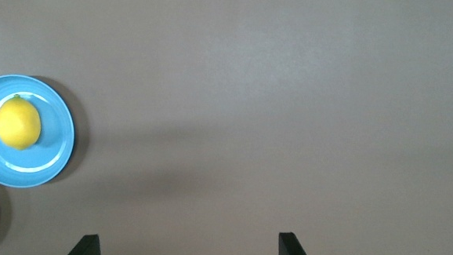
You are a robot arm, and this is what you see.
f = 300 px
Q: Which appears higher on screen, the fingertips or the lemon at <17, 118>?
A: the lemon at <17, 118>
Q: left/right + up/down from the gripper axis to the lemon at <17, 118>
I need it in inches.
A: left 11.6 inches, then up 1.4 inches
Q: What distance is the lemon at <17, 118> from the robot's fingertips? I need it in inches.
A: 17.4 inches
